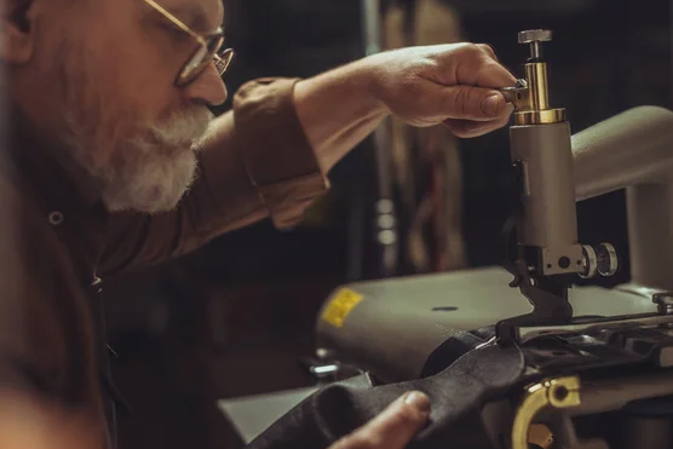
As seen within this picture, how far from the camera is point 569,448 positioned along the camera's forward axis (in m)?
0.63

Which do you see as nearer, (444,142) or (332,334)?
(332,334)

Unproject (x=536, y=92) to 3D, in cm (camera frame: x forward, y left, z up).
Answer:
(70, -17, 11)

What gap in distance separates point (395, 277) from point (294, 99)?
0.39 meters

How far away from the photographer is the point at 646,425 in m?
0.66

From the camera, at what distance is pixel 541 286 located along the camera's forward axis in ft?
2.32

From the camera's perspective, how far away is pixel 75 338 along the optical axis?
0.63 meters

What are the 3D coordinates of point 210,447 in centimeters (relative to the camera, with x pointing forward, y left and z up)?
(105, 16, -28)

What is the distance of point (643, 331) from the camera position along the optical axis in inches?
27.2

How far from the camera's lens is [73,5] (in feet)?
2.19

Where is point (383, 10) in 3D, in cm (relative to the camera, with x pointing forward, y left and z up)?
(132, -7, 34)

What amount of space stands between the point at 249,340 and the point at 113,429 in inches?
22.9

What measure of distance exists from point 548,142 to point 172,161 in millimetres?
343

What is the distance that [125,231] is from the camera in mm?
925

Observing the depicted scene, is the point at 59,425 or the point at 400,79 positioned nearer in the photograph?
the point at 59,425

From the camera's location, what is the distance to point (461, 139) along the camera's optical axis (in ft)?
3.51

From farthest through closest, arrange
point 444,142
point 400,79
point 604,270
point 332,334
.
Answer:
point 444,142 → point 332,334 → point 400,79 → point 604,270

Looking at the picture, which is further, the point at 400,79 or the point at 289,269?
the point at 289,269

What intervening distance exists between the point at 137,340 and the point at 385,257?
18.2 inches

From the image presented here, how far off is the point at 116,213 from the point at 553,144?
45cm

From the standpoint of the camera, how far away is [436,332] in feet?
2.69

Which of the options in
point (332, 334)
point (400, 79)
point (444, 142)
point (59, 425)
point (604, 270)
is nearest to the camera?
point (59, 425)

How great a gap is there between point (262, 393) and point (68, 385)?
513mm
